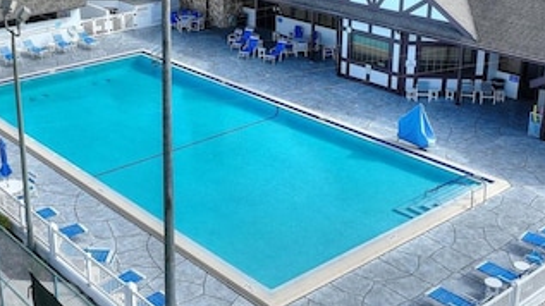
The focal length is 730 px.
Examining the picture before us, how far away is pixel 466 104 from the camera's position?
23.9 metres

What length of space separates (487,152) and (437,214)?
162 inches

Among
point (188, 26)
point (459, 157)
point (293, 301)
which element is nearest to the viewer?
point (293, 301)

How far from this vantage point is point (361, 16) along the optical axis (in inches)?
961

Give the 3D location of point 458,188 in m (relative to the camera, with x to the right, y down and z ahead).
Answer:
(4.65, 0.86, 18.97)

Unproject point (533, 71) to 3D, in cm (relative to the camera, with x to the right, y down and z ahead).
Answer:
(836, -265, 2401)

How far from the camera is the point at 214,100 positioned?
80.5ft

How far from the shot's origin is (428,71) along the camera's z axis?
24.0m

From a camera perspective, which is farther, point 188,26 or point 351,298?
point 188,26

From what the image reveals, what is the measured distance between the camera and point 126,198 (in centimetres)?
1803

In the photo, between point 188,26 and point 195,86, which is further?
point 188,26

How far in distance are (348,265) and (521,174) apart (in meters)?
6.48

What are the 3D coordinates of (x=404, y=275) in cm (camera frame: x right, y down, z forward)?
(264, 245, 1523)

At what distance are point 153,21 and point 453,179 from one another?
17.1 m

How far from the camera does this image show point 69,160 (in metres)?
20.0

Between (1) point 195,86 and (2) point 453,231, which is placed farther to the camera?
(1) point 195,86

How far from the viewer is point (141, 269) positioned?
15.1m

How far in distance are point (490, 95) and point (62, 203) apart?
45.9 ft

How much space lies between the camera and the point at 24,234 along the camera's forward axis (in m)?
16.1

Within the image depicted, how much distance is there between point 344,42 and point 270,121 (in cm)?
458

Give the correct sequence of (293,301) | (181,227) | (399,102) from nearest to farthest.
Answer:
(293,301) → (181,227) → (399,102)

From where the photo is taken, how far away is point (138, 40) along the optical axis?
2988 cm

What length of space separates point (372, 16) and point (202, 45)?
26.2ft
